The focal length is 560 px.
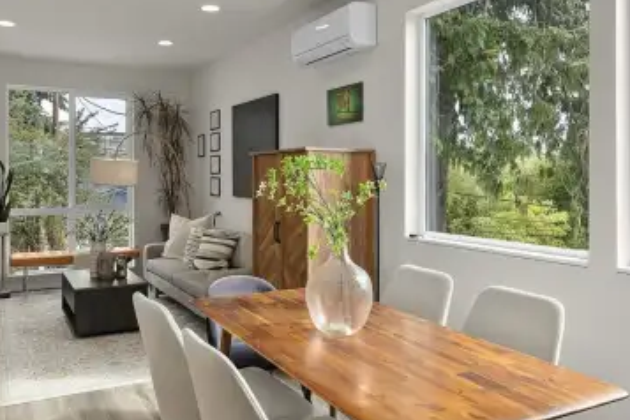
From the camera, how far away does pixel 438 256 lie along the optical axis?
3.56m

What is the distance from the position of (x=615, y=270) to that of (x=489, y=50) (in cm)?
145

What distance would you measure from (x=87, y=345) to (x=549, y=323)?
3340 mm

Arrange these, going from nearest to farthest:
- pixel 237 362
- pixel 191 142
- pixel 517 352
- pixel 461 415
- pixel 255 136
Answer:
1. pixel 461 415
2. pixel 517 352
3. pixel 237 362
4. pixel 255 136
5. pixel 191 142

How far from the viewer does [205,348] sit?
152cm

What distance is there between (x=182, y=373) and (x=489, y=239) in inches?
83.3

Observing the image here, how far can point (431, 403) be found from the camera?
61.4 inches

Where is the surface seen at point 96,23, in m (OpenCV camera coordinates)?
(-1.94, -1.65, 4.74)

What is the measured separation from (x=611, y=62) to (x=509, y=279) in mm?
1173

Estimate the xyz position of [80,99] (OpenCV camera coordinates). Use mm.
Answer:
(-2818, -1321, 6418)

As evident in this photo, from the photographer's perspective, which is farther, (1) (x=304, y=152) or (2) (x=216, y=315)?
(1) (x=304, y=152)

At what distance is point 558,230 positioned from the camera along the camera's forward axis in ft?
10.0

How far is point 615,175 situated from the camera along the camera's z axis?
8.66ft

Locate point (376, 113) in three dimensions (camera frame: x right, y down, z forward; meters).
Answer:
(0.42, -0.68, 4.01)

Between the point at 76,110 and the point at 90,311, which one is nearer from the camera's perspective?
the point at 90,311

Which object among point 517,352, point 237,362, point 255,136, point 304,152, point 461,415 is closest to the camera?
point 461,415

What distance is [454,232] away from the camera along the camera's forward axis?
12.1 ft

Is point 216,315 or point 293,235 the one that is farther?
point 293,235

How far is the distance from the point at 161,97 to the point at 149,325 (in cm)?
528

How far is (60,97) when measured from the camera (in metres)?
6.32

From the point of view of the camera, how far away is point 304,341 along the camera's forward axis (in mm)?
2074

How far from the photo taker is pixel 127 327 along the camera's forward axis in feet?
15.0

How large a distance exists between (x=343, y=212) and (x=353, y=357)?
587mm
